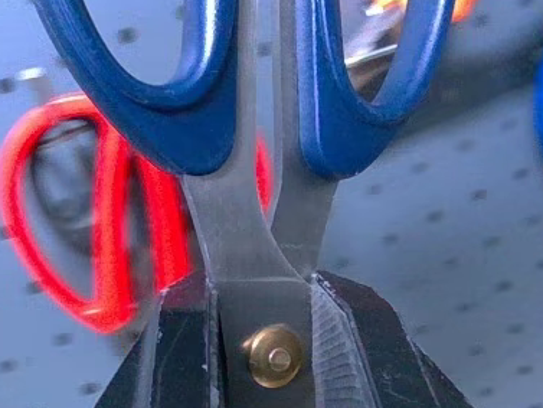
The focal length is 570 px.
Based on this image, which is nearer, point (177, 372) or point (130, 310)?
point (177, 372)

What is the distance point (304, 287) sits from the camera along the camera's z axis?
9.4 centimetres

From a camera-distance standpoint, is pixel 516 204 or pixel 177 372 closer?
pixel 177 372

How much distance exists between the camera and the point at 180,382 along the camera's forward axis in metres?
0.067

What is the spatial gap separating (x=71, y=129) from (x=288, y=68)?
0.477ft

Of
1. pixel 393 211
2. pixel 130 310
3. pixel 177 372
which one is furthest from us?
pixel 393 211

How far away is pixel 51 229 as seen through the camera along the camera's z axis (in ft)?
0.708

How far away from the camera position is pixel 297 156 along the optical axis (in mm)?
94

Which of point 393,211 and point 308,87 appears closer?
point 308,87

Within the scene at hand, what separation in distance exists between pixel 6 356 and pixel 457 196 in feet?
0.715

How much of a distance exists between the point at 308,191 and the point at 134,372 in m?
0.042

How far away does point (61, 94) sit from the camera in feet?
0.725

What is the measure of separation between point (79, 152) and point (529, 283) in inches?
9.16

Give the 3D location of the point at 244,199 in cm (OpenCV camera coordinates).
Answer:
(-0.4, -0.1, 8.9)

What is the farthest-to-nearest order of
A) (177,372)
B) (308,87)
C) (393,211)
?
(393,211)
(308,87)
(177,372)

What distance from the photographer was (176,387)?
6.7cm

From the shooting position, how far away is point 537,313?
1.020ft

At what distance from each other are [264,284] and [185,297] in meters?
0.014

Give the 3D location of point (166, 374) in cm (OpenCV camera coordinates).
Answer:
(-1.3, 2.1, 6.8)

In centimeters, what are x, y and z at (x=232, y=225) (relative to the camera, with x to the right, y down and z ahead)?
(-0.6, 0.3, 8.9)

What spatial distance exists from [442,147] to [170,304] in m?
0.217

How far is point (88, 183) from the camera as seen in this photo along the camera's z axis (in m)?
0.219

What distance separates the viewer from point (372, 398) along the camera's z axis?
2.66 inches
